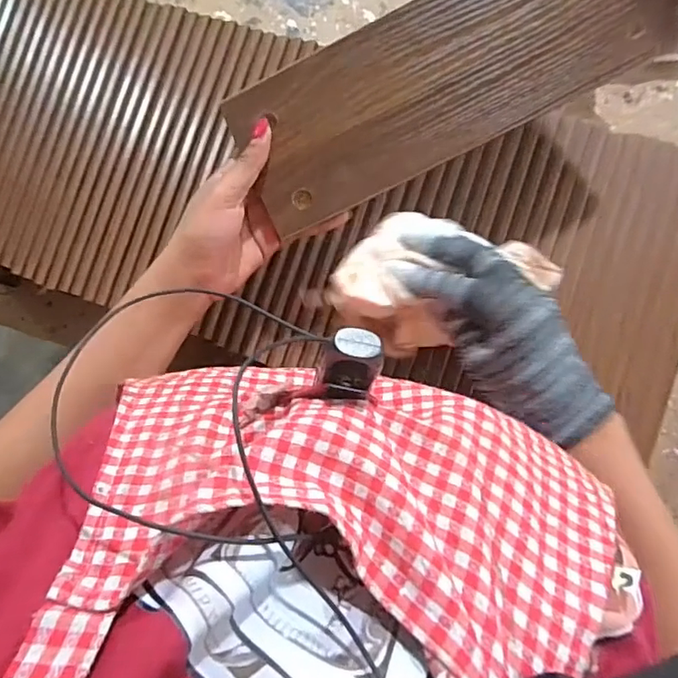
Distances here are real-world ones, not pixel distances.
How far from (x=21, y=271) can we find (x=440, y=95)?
0.40m

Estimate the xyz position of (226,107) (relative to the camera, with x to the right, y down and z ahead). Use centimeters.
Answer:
(-8.7, -17.5, 38.4)

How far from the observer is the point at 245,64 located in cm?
49.1

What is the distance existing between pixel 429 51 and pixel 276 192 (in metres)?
0.15

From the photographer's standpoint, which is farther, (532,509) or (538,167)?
(538,167)

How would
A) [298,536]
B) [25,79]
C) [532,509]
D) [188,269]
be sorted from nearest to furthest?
[298,536]
[532,509]
[188,269]
[25,79]

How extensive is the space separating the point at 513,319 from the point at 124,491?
0.26m

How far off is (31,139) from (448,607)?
1.736 feet

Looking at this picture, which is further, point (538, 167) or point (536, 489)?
point (538, 167)

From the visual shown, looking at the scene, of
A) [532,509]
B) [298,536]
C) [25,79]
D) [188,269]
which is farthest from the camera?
[25,79]

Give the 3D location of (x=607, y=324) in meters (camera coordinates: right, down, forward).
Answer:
(0.218, -0.013, 0.479)

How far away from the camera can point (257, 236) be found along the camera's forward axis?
1.363 feet

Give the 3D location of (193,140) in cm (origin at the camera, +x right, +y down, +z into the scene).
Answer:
(-14.2, -19.0, 48.3)

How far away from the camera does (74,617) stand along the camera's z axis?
0.16 meters

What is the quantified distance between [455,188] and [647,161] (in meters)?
0.16

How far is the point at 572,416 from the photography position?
0.36m

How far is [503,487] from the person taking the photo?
0.23 m

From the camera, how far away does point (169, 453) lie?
0.709ft

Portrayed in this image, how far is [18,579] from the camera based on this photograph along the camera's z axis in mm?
179

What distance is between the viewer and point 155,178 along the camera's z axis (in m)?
0.48

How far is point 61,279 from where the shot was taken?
1.528ft

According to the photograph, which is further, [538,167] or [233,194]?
[538,167]

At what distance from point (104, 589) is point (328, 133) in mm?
337
